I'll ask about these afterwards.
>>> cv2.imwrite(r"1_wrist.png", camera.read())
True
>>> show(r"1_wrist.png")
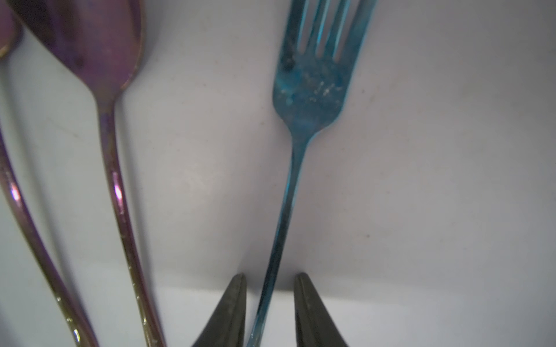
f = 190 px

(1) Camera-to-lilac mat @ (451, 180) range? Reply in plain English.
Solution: The lilac mat @ (451, 180) appears at a camera distance of 7.4 centimetres.
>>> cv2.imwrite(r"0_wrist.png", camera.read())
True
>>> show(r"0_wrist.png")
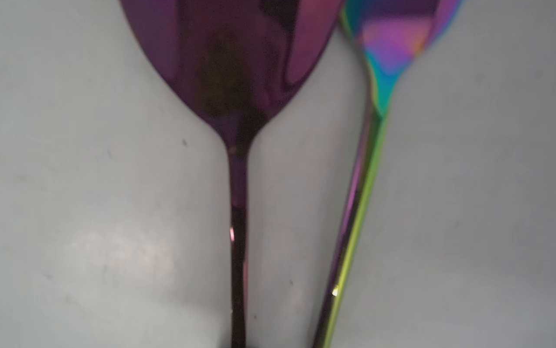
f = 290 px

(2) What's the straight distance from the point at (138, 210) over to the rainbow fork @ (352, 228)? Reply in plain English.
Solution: The real-world distance between the point at (138, 210) and the rainbow fork @ (352, 228) is approximately 5.5 centimetres.
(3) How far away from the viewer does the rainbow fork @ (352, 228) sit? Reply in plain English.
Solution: The photo places the rainbow fork @ (352, 228) at a depth of 7.5 centimetres.
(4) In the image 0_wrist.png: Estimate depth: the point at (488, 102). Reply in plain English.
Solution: The point at (488, 102) has a depth from the camera of 7.0 centimetres.
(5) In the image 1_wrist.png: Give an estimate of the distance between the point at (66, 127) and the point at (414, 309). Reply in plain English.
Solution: Taking depth into account, the point at (66, 127) and the point at (414, 309) are 16.8 centimetres apart.
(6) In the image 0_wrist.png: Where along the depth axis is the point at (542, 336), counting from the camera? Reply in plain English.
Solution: From the look of it, the point at (542, 336) is 9.2 centimetres from the camera.
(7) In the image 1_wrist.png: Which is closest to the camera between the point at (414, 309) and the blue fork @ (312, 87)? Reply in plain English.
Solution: Depth-wise, of the point at (414, 309) and the blue fork @ (312, 87), the nearer is the blue fork @ (312, 87).
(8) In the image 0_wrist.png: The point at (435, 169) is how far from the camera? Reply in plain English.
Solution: The depth at the point at (435, 169) is 7.4 centimetres.
